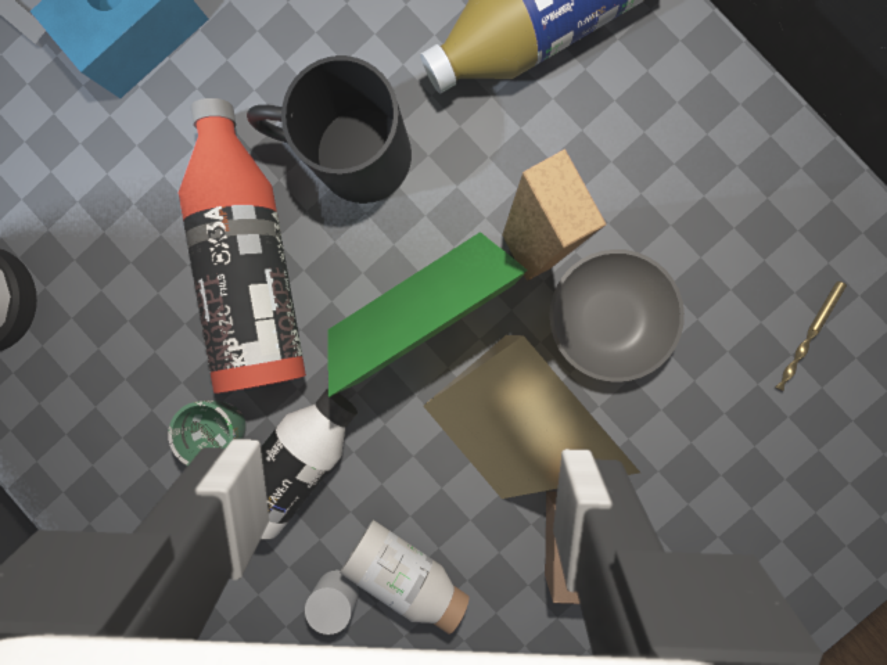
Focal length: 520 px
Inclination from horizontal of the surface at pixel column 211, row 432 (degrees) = 0
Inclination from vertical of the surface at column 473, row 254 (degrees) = 27
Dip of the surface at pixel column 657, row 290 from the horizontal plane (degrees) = 51
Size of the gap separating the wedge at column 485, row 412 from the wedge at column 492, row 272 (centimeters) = 3.0
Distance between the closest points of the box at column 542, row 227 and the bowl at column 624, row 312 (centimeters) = 0.9
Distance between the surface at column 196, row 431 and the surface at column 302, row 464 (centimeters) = 11.1
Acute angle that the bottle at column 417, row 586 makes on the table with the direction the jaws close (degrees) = 31
